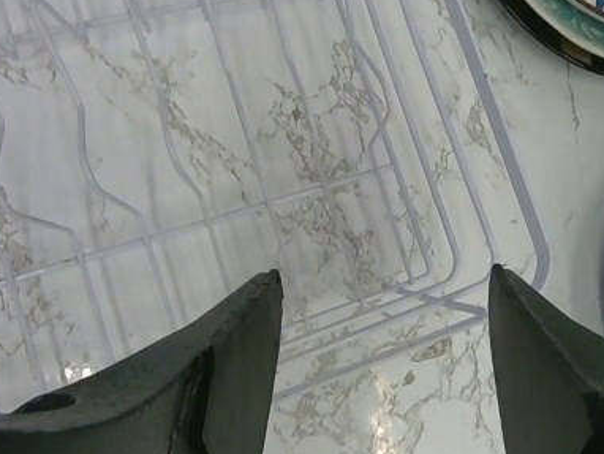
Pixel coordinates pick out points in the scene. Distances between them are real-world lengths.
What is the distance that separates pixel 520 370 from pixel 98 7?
0.310 meters

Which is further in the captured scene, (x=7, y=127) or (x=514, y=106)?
(x=514, y=106)

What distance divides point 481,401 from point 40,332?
9.18 inches

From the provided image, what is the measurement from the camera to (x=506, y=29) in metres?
0.382

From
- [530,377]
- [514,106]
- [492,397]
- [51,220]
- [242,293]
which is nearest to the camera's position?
[530,377]

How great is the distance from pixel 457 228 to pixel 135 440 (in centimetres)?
31.1

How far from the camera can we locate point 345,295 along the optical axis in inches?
13.46

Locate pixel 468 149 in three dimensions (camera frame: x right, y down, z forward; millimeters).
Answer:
(101, -47, 367)

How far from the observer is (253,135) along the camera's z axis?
1.133 ft

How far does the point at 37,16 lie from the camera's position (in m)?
0.331

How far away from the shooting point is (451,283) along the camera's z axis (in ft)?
1.154

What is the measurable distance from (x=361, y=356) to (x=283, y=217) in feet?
0.285

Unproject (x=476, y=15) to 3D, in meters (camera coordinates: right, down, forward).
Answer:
(0.111, -0.135, 0.380)

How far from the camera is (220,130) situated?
1.125 feet

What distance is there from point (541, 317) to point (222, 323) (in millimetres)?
56

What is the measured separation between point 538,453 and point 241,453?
0.051m

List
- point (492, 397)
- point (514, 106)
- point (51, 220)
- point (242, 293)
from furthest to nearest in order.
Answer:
point (514, 106) > point (492, 397) > point (51, 220) > point (242, 293)

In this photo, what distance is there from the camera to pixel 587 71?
15.30 inches

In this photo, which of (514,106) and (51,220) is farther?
(514,106)

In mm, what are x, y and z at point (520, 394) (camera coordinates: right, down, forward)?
(39, 30, 108)

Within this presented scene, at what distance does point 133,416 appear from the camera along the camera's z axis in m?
0.071

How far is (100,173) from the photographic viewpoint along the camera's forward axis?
1.084 feet

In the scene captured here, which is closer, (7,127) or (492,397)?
(7,127)
